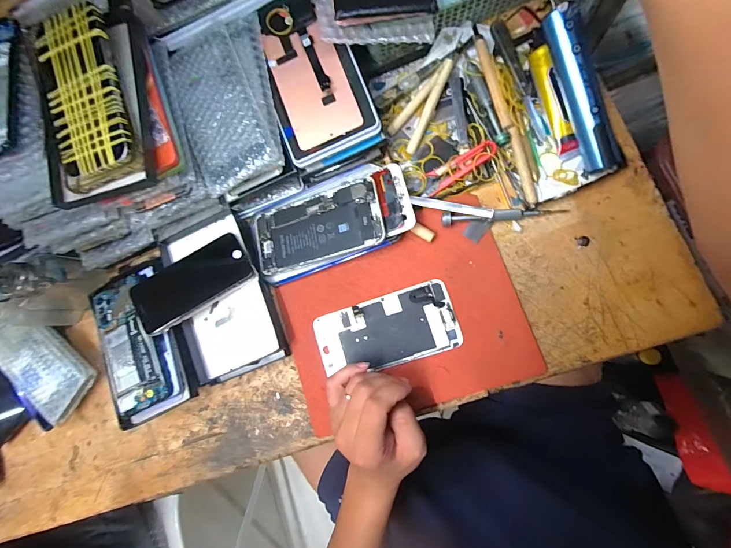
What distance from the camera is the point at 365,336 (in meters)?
0.378

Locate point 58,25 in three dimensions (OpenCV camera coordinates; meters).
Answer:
(-0.267, -0.216, 0.298)

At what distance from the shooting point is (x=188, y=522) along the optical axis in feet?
3.446

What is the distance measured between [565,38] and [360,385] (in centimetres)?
37.0

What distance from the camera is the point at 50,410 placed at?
1.327 feet

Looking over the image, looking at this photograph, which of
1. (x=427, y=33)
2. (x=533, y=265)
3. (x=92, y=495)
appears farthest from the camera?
(x=92, y=495)

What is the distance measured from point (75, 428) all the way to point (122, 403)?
12.2 centimetres

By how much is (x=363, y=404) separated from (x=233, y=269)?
257mm

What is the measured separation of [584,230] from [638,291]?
0.254ft

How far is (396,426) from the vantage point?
30.9cm

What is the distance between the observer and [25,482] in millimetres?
437

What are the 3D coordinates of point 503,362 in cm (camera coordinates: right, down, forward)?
(14.2, 9.1, 35.2)

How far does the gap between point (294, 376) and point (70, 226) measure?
0.276m

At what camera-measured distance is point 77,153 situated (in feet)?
1.009

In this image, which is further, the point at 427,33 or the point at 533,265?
the point at 533,265

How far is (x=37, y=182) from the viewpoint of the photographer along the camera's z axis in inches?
13.01

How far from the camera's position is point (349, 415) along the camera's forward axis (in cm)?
30.7

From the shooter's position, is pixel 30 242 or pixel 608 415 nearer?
pixel 30 242

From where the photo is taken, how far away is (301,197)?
1.331 feet

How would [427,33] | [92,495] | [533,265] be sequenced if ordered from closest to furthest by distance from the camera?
1. [427,33]
2. [533,265]
3. [92,495]

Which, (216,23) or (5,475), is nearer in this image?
(216,23)

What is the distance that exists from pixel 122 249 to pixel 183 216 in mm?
83

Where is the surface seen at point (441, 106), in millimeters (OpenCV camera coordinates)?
(86, -190, 388)
